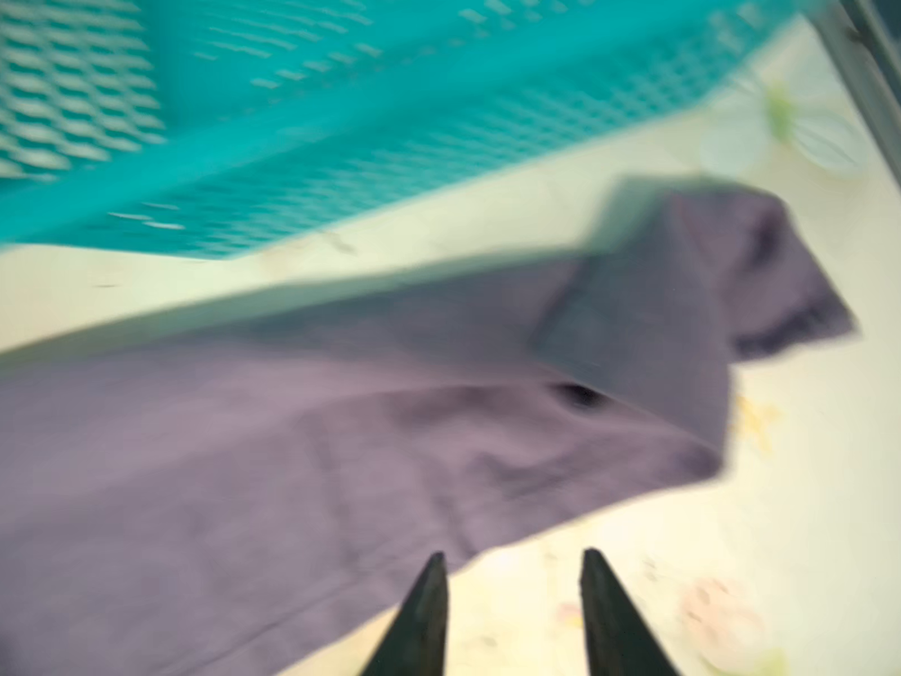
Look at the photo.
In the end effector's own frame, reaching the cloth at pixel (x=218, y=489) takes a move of 0.145 meters to the left, 0.058 meters down and 0.081 meters forward.
